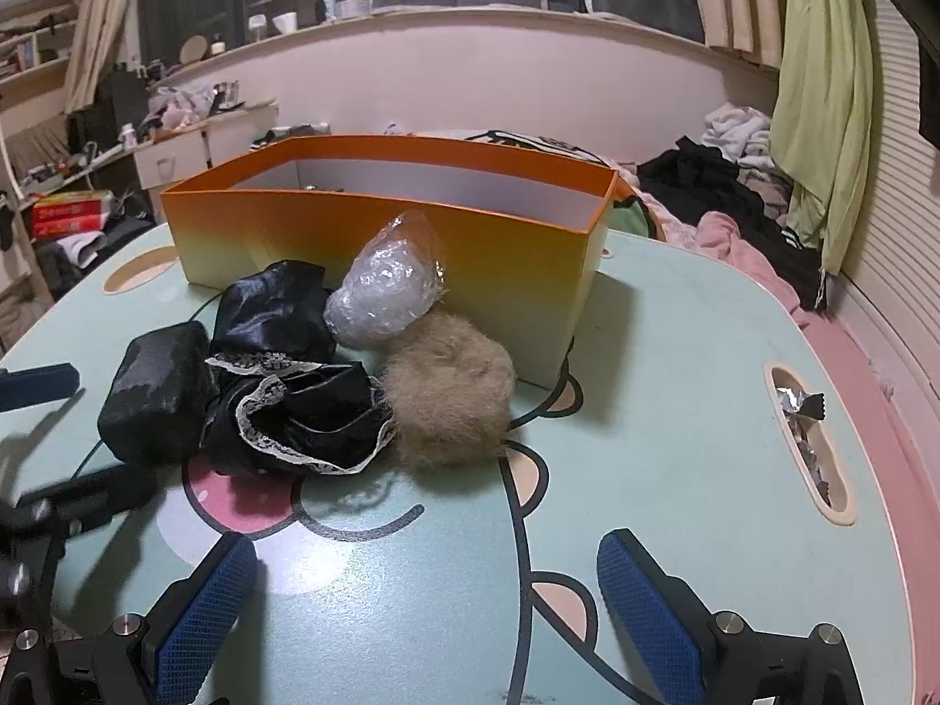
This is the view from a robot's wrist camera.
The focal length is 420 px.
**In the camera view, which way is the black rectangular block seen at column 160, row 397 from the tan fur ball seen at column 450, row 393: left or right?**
left

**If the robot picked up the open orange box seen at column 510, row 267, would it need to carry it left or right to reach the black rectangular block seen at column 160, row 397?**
left

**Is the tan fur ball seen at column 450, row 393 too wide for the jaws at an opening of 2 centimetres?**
Yes

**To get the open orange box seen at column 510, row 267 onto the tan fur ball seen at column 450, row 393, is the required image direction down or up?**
down

